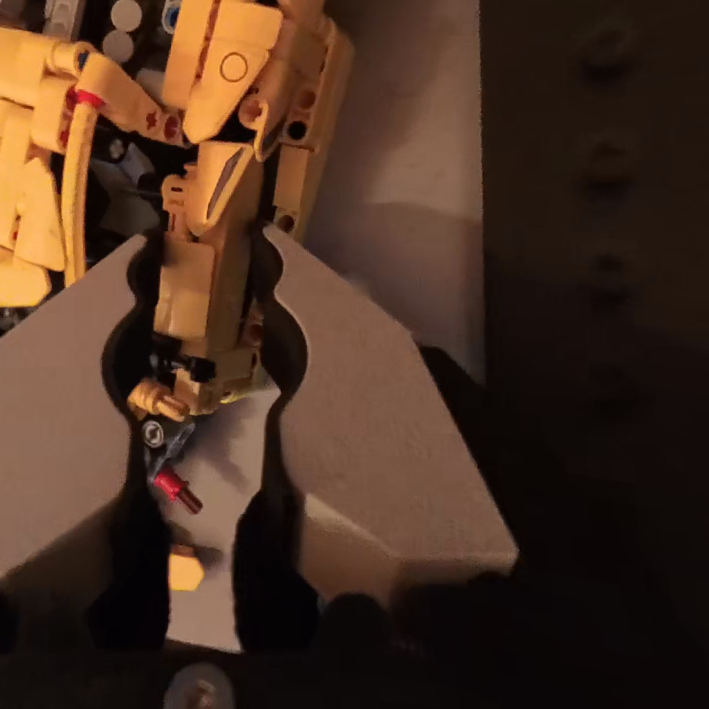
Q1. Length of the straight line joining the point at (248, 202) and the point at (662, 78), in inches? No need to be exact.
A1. 3 inches.

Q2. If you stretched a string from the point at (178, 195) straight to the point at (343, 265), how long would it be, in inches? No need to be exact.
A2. 2 inches.

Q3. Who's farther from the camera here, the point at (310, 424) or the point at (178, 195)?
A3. The point at (178, 195).

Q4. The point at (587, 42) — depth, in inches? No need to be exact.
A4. 5 inches.

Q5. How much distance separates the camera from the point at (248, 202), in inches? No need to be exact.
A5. 6 inches.

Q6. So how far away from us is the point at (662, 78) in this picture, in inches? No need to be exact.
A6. 5 inches.

